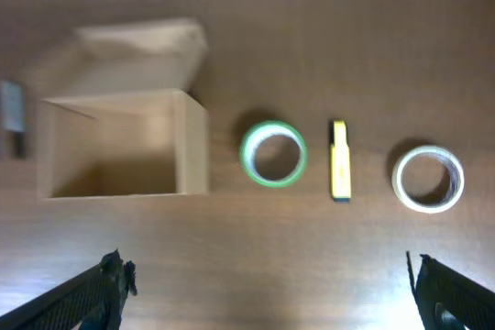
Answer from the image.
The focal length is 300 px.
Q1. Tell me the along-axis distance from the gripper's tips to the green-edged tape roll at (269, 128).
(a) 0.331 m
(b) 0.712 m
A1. a

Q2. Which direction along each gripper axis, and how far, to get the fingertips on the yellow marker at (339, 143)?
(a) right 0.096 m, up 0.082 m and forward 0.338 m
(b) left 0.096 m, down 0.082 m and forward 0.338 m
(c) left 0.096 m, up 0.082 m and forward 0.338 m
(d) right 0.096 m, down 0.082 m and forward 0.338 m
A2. d

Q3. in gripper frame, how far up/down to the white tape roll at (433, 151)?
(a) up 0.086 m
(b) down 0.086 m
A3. b

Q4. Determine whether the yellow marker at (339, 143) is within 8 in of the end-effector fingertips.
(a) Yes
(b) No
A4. b

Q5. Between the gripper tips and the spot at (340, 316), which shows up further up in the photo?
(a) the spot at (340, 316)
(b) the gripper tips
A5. b

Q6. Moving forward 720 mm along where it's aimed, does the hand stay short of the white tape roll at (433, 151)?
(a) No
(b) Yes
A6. a

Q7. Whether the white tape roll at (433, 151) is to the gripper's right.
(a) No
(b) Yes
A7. b

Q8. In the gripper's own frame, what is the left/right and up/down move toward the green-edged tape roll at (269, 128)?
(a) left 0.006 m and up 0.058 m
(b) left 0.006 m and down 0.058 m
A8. b

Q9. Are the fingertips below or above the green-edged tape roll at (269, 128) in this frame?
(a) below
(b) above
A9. a

